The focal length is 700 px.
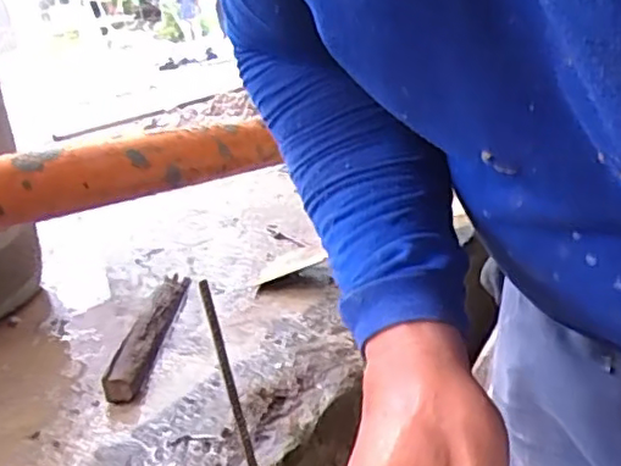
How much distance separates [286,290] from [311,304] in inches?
3.03

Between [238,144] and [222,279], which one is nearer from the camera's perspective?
[238,144]

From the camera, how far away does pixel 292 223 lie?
167.6 centimetres

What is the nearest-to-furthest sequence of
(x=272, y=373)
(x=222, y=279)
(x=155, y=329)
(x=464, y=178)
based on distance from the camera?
(x=464, y=178)
(x=272, y=373)
(x=155, y=329)
(x=222, y=279)

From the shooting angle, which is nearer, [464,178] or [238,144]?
[464,178]

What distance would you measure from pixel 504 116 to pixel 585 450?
35.5 centimetres

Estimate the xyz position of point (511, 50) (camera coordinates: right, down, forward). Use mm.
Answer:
(70, -64, 244)

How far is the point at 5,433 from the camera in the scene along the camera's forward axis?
0.923 meters

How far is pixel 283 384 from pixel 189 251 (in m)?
0.642

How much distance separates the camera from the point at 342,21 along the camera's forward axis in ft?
0.893

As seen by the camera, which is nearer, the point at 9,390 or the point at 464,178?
the point at 464,178

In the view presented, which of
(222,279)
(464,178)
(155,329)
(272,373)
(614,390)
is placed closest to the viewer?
(464,178)

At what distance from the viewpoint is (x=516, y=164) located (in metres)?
0.278

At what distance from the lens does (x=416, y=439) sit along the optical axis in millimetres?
297

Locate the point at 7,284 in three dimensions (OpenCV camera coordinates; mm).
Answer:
(-588, 101, 1342)

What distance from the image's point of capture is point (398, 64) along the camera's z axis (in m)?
0.271

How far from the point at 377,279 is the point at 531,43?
0.482ft

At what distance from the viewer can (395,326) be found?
33.8cm

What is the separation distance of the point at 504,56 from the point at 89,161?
0.662 m

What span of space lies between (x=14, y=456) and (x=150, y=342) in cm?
28.1

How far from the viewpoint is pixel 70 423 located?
0.934m

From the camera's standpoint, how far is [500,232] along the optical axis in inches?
14.47

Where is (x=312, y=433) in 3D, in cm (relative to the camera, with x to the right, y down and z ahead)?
(0.3, 25.4, 88.2)
